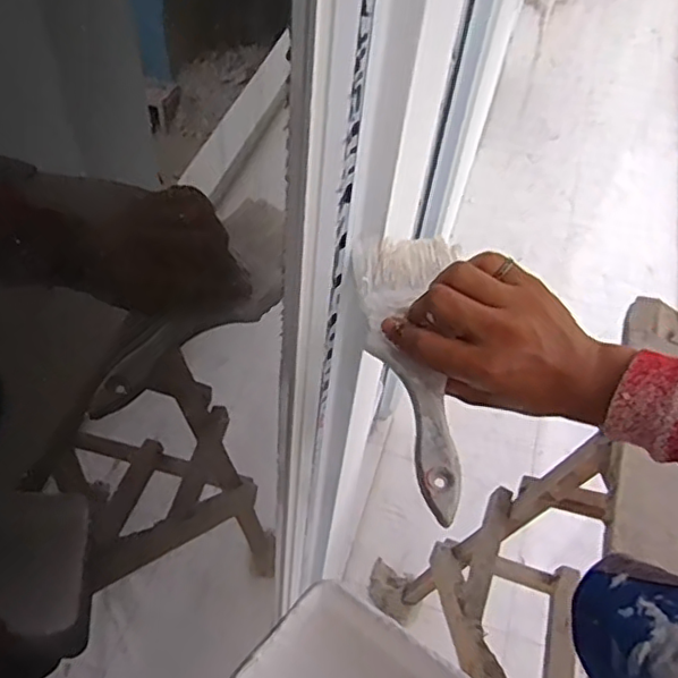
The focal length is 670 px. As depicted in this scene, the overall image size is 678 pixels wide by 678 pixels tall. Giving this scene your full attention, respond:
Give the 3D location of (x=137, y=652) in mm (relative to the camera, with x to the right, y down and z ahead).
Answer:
(-684, 1072, 2113)

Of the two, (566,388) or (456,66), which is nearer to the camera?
(566,388)

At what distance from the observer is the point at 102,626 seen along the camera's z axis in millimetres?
2084

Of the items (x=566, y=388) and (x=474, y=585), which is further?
(x=474, y=585)

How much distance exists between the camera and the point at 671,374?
1.413ft

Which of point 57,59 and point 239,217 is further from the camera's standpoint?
point 57,59

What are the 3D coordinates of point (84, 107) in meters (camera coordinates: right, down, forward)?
(-0.767, -0.690, 2.029)

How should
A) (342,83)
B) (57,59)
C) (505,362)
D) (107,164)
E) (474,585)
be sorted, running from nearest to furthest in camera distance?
(342,83) → (505,362) → (474,585) → (57,59) → (107,164)

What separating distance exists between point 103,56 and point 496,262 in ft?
6.22

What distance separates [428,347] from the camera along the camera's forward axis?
1.428 feet

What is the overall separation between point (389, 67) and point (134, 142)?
1924 millimetres

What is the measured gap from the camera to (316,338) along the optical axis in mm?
456

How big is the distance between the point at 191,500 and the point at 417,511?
40.24 inches

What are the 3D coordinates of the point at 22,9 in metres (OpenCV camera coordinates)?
(-0.858, -0.882, 1.836)

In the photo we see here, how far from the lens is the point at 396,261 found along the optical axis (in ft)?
1.65

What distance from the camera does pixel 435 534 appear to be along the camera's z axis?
213.3 cm

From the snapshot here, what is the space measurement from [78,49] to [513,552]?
1982 millimetres

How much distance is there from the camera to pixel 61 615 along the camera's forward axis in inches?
11.72

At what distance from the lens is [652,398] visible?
0.43 meters

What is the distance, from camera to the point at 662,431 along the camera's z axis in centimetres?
41.9

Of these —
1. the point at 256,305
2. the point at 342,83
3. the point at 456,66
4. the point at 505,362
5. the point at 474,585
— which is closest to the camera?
the point at 342,83

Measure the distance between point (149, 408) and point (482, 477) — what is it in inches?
47.94

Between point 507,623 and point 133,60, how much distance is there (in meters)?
2.00
